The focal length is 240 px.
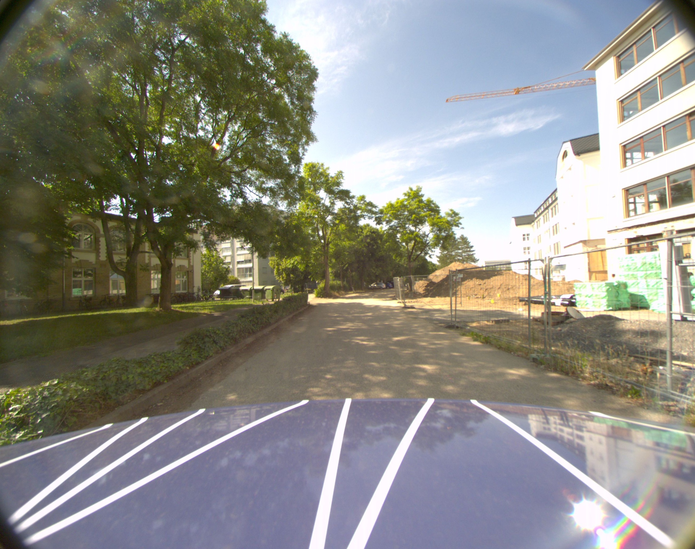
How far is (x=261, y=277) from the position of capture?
53794 millimetres

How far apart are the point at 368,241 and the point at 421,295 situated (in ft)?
47.1

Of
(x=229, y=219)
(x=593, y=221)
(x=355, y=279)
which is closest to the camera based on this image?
(x=229, y=219)

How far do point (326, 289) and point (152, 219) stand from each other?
17513 millimetres

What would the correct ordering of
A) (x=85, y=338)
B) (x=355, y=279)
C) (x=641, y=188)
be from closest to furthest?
(x=85, y=338) < (x=641, y=188) < (x=355, y=279)

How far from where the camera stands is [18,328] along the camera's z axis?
9.62 meters

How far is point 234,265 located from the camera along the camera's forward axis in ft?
183

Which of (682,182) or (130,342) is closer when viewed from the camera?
(130,342)

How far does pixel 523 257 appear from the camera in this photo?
70.7 metres

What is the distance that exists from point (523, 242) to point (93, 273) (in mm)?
88104

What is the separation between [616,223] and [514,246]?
6461 cm

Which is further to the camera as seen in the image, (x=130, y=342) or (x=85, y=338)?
(x=85, y=338)

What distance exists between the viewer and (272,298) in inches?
866

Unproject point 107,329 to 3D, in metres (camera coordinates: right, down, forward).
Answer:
(-8.94, 1.93, 9.02)

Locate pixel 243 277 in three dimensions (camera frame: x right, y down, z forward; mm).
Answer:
(-23617, 4, 54837)

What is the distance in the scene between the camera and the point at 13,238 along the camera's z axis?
8.35 m

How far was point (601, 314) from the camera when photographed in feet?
36.6

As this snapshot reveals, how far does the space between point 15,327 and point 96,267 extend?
1164cm

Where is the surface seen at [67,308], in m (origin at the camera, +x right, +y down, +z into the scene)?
(-20.63, 2.28, 17.90)

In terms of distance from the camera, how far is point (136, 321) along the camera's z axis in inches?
420

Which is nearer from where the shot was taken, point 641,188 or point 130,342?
point 130,342

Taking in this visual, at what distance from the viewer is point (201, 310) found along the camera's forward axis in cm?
1471

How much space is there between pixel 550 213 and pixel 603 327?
205 feet
